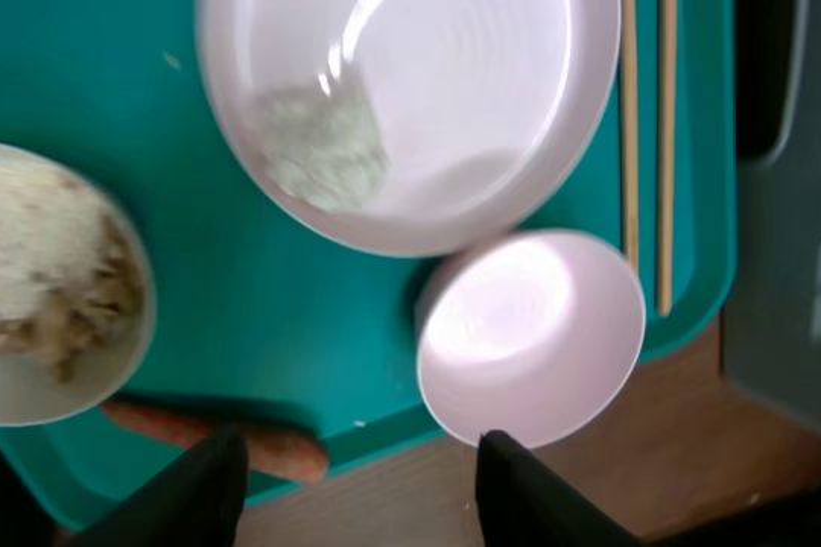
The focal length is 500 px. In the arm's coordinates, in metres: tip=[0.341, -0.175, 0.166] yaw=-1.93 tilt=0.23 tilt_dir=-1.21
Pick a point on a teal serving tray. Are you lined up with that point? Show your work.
Teal serving tray: pixel (55, 76)
Going straight down, the gripper lands at: (306, 242)
Gap right in the picture ≈ -0.106 m
Gap up in the picture ≈ 0.078 m
Picture right, in the arm's axes = (cos(yaw), sin(yaw)) = (cos(-1.93), sin(-1.93)) = (-0.352, -0.936)
Picture up, in the arm's axes = (-sin(yaw), cos(yaw)) = (0.936, -0.352)
Move = gap right × picture right + gap up × picture up = -0.106 × (-0.352, -0.936) + 0.078 × (0.936, -0.352) = (0.110, 0.072) m
New position = tip + move = (0.341, -0.175) + (0.110, 0.072) = (0.451, -0.103) m
Length of the move = √(0.110² + 0.072²) = 0.131 m
Lined up (within 0.02 m)? 0.131 ≥ 0.02, so no
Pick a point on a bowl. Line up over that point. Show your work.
Bowl: pixel (532, 304)
Going straight down, the gripper lands at: (306, 242)
Gap right in the picture ≈ 0.131 m
Gap up in the picture ≈ -0.041 m
Picture right, in the arm's axes = (cos(yaw), sin(yaw)) = (cos(-1.93), sin(-1.93)) = (-0.352, -0.936)
Picture up, in the arm's axes = (-sin(yaw), cos(yaw)) = (0.936, -0.352)
Move = gap right × picture right + gap up × picture up = 0.131 × (-0.352, -0.936) + (-0.041) × (0.936, -0.352) = (-0.084, -0.108) m
New position = tip + move = (0.341, -0.175) + (-0.084, -0.108) = (0.257, -0.283) m
Length of the move = √((-0.084)² + (-0.108)²) = 0.137 m
Lined up before the move (within 0.02 m)? 0.137 ≥ 0.02, so no
